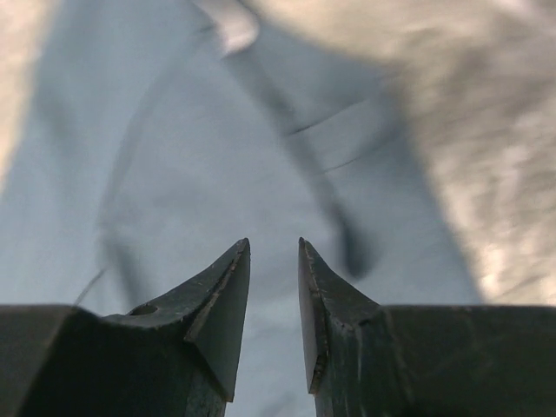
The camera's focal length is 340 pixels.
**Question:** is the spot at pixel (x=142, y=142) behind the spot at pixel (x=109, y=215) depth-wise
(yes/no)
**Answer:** no

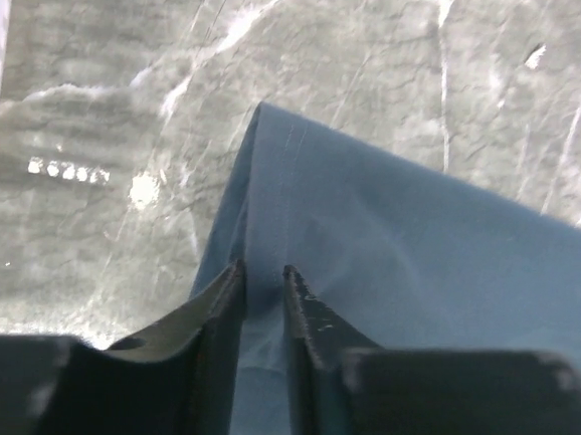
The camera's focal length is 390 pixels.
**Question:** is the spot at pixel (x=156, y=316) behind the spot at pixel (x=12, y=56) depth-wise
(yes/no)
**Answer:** no

